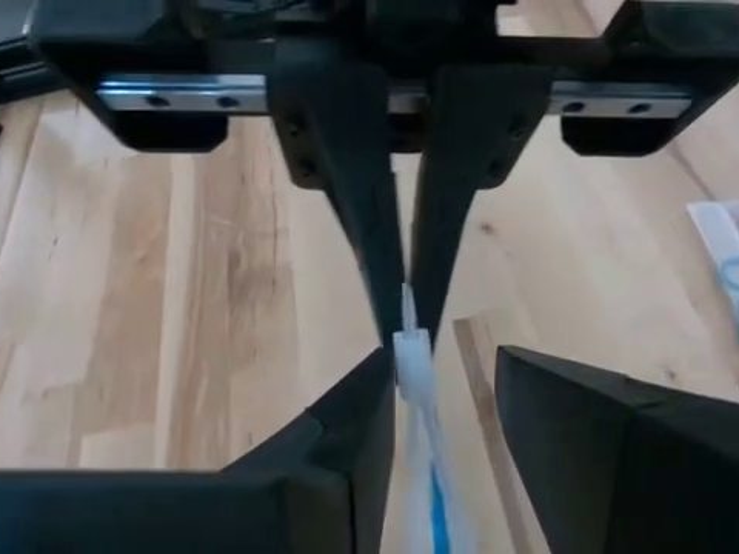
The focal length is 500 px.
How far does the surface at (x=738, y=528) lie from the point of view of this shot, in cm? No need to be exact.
Approximately 3 cm
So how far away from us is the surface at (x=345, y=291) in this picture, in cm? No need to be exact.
Approximately 31 cm
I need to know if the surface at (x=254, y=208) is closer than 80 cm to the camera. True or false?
True
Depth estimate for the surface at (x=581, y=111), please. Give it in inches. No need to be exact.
Approximately 6 in
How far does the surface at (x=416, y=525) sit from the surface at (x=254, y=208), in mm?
Approximately 233 mm
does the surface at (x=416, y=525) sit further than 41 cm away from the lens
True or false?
False
